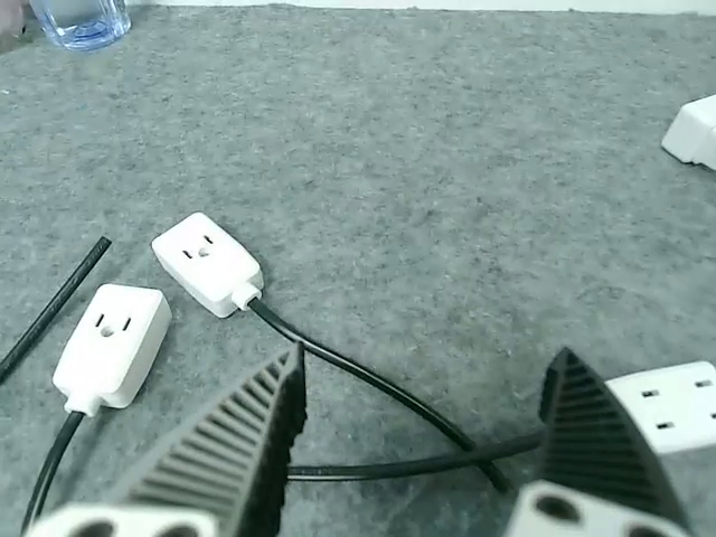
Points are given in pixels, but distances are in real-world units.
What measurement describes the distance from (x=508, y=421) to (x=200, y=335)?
0.136 metres

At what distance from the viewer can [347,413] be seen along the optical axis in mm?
204

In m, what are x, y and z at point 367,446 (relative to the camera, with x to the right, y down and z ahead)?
(0.005, 0.069, 0.196)

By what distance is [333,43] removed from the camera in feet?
1.196

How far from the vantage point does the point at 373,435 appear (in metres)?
0.199

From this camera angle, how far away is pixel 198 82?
13.21 inches

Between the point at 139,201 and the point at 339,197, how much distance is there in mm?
108

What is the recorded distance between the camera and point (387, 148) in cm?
30.0

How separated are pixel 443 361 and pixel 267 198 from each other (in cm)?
13.0

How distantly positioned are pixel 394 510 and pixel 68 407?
0.413 feet

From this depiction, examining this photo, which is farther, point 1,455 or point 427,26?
point 427,26

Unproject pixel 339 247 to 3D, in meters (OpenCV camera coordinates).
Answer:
(-0.008, -0.011, 0.255)

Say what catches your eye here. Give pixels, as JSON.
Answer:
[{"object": "black cord", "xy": [373, 379]}]

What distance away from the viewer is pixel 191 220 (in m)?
0.237

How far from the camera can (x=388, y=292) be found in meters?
0.239

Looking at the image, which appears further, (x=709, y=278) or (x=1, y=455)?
(x=709, y=278)

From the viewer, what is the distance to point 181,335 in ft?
0.736

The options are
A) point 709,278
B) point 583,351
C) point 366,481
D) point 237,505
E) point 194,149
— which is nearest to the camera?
point 237,505
